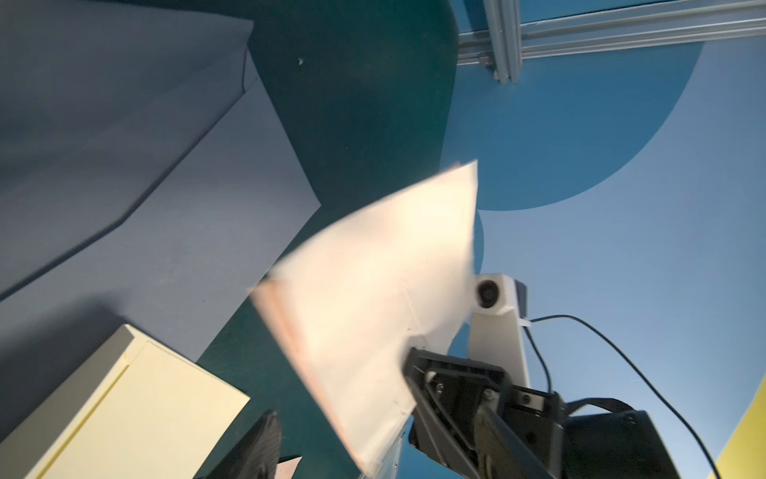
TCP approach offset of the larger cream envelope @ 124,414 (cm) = 2.8
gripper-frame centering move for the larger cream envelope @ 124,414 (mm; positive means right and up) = -133, -43
